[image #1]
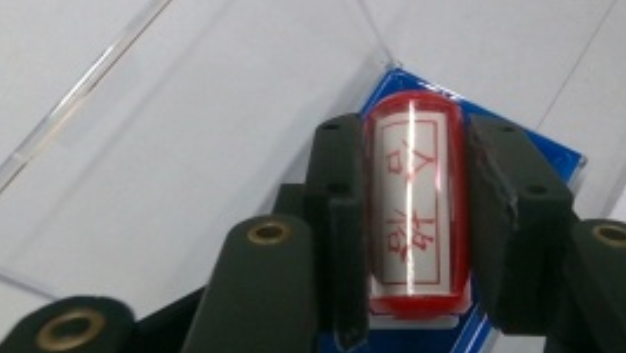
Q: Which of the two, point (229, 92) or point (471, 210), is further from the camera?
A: Point (229, 92) is further away.
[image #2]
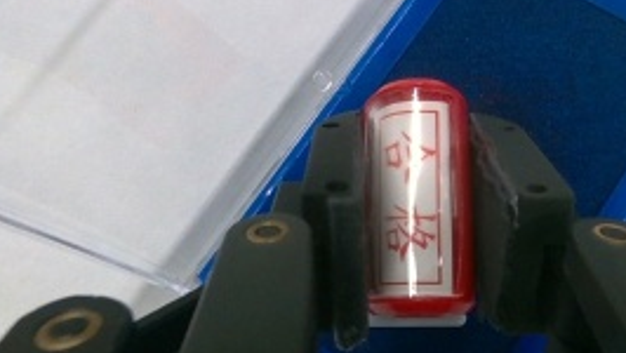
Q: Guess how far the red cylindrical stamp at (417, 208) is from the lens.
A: Roughly 10.0 cm.
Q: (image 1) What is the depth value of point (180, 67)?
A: Roughly 24.9 cm.
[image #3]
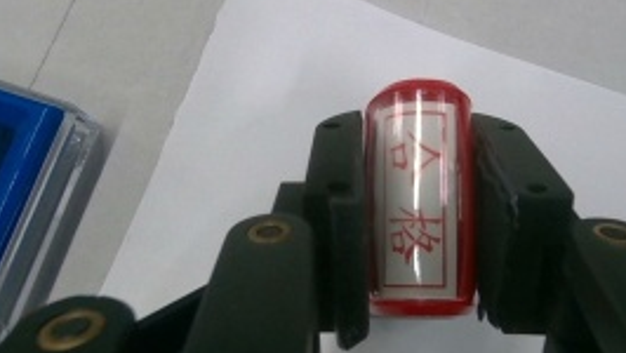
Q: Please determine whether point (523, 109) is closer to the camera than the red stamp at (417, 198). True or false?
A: False
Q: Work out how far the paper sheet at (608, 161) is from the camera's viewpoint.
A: I'd say 13.0 cm.
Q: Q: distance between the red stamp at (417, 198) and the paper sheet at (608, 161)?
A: ~6.8 cm
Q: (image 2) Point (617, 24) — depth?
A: I'd say 13.0 cm.
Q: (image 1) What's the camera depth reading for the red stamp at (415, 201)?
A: It's about 10.2 cm away.
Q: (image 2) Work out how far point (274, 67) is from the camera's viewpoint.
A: Looks like 16.6 cm.
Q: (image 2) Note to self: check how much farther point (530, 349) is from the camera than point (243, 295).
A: Point (530, 349) is 4.6 cm farther back.
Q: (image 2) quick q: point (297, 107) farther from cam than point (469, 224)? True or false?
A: True
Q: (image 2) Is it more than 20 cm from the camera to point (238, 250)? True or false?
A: False
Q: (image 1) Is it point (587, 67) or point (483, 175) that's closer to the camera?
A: Point (483, 175), by the look of it.
